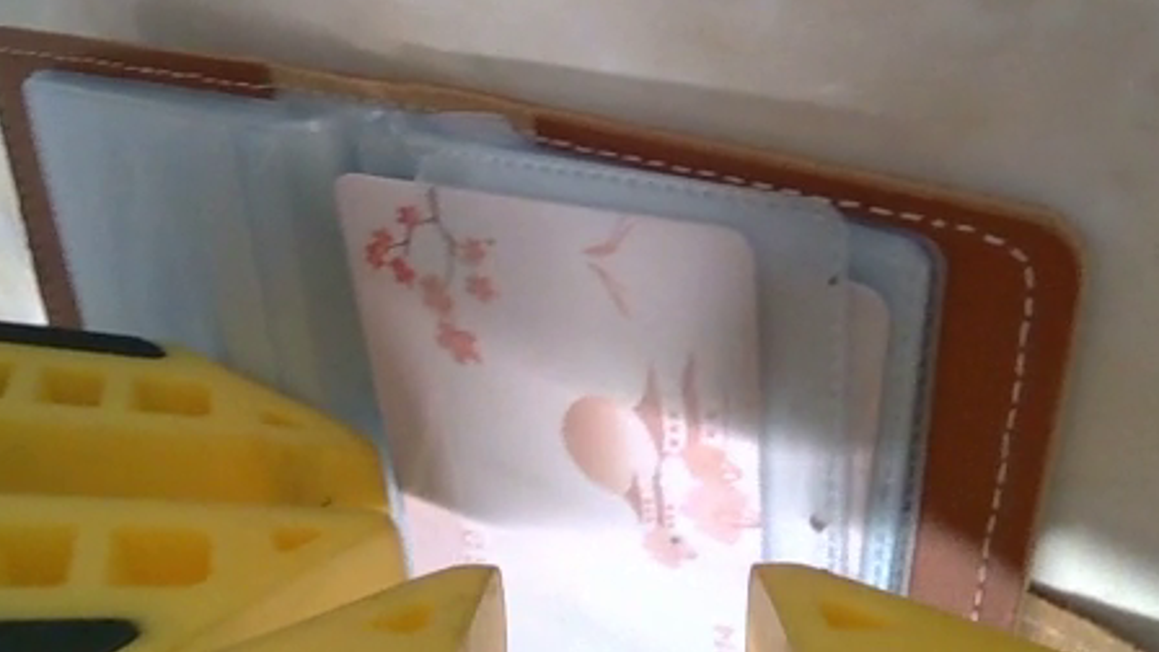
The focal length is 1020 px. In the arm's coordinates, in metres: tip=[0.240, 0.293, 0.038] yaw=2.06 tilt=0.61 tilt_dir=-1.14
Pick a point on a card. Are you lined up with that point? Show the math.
Card: pixel (596, 373)
Spot straight below the gripper: (732, 498)
Offset right in the picture ≈ -0.016 m
Offset up in the picture ≈ 0.011 m
Picture right, in the arm's axes = (cos(yaw), sin(yaw)) = (cos(2.06), sin(2.06)) = (-0.470, 0.883)
Picture up, in the arm's axes = (-sin(yaw), cos(yaw)) = (-0.883, -0.470)
Move = offset right × picture right + offset up × picture up = -0.016 × (-0.470, 0.883) + 0.011 × (-0.883, -0.470) = (-0.002, -0.019) m
Target = tip + move = (0.240, 0.293) + (-0.002, -0.019) = (0.238, 0.274) m
Length of the move = √((-0.002)² + (-0.019)²) = 0.019 m
Lined up (within 0.02 m)? 0.019 < 0.02, so yes
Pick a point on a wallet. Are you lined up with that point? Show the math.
Wallet: pixel (997, 373)
Spot straight below the gripper: (732, 498)
Offset right in the picture ≈ 0.024 m
Offset up in the picture ≈ 0.021 m
Picture right, in the arm's axes = (cos(yaw), sin(yaw)) = (cos(2.06), sin(2.06)) = (-0.470, 0.883)
Picture up, in the arm's axes = (-sin(yaw), cos(yaw)) = (-0.883, -0.470)
Move = offset right × picture right + offset up × picture up = 0.024 × (-0.470, 0.883) + 0.021 × (-0.883, -0.470) = (-0.030, 0.011) m
Target = tip + move = (0.240, 0.293) + (-0.030, 0.011) = (0.210, 0.304) m
Length of the move = √((-0.030)² + 0.011²) = 0.032 m
Lined up (within 0.02 m)? 0.032 ≥ 0.02, so no
